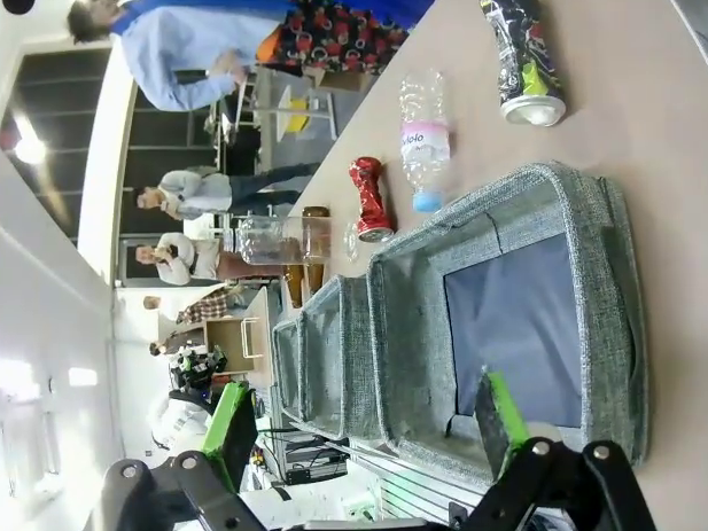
Tell me the distance from the viewpoint to the dark can located at <523, 62>.
Answer:
Somewhere near 28.7 centimetres.
Tell me the distance from the viewpoint to the red can located at <371, 196>.
Answer:
Somewhere near 59.4 centimetres.
Tell me the distance from the viewpoint to pixel <544, 428>.
Answer:
Somewhere near 30.9 centimetres.
Tell me the distance from the viewpoint to pixel <248, 354>.
Answer:
Somewhere near 267.8 centimetres.
Tell me the distance from the viewpoint to pixel <281, 227>.
Answer:
Somewhere near 83.4 centimetres.
Tell me the distance from the viewpoint to pixel <365, 377>.
Answer:
Somewhere near 50.1 centimetres.
Range to pixel <422, 122>?
Answer:
Estimated at 43.9 centimetres.
